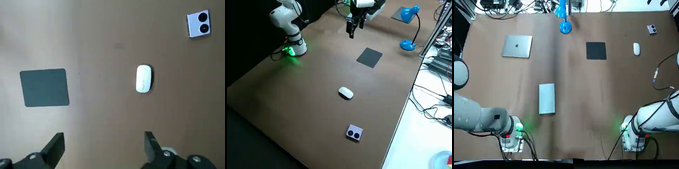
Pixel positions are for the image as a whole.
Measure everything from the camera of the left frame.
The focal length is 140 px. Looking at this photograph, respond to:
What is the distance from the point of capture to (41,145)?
0.640 m

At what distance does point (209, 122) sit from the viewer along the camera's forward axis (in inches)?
22.58

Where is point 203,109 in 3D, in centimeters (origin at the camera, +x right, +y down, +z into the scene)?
(38.1, 10.2, 56.7)

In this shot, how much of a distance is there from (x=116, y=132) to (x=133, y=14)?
0.495 m

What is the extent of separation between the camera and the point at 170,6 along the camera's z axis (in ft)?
1.679

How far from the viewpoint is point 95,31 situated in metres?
0.543

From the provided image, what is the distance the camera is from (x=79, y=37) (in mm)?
550

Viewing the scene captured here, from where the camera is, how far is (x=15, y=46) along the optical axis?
571 mm

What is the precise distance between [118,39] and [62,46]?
0.755 feet

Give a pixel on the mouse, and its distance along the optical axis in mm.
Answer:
[143,78], 542 mm

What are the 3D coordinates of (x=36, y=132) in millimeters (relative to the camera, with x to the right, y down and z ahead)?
(-355, 221, 630)

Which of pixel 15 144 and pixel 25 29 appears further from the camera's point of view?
pixel 15 144

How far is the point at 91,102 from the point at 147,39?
34.4cm

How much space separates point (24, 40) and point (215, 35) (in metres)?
0.762

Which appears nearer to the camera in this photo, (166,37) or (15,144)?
(166,37)

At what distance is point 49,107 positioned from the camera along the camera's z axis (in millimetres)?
605

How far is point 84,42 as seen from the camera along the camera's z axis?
55.2 centimetres
